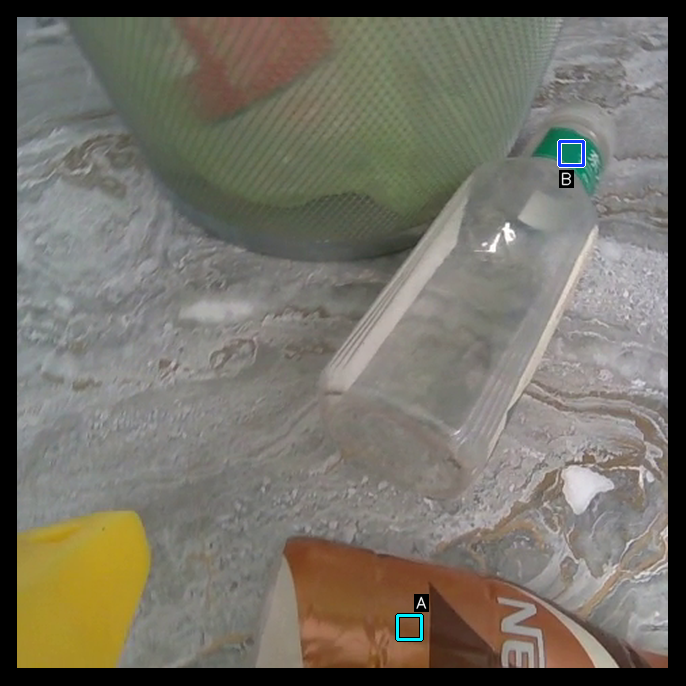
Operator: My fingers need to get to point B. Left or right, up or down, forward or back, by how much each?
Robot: About 74 mm to the right, 46 mm up and 188 mm forward.
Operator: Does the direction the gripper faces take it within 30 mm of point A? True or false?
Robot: False
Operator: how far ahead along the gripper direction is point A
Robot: 23 mm from the fingertips.
